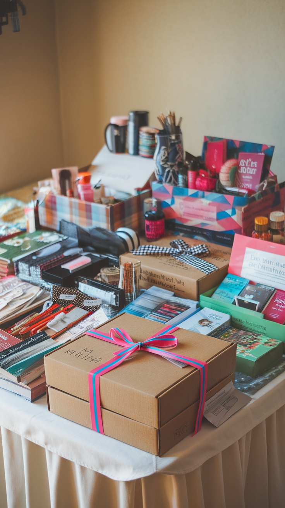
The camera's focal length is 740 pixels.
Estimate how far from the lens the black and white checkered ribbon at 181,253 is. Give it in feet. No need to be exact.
6
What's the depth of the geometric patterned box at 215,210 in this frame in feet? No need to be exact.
6
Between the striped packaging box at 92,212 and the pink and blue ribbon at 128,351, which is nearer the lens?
pink and blue ribbon
